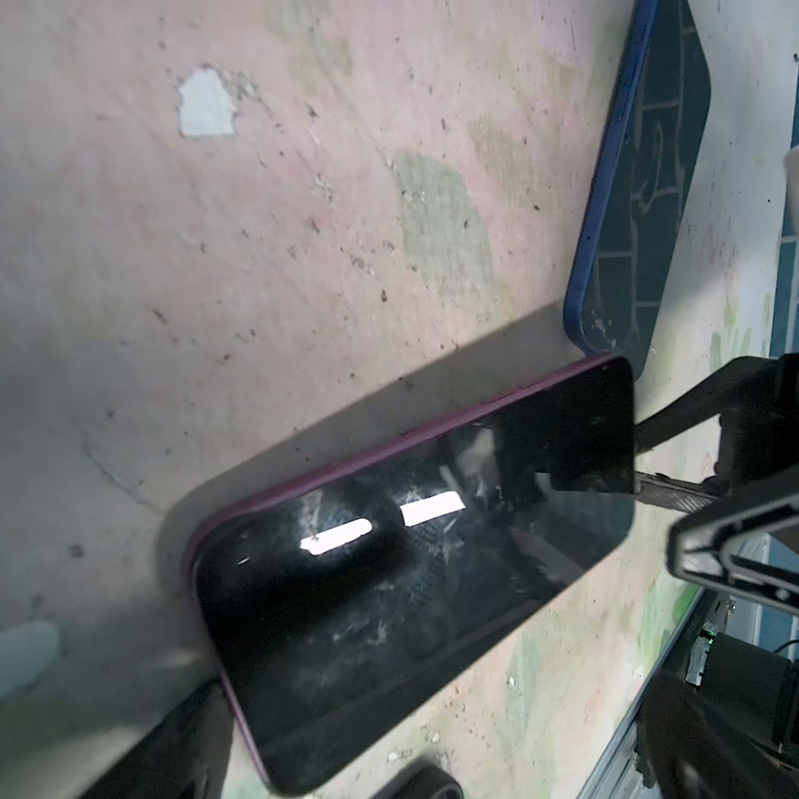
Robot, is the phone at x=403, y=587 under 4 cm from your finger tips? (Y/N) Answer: Y
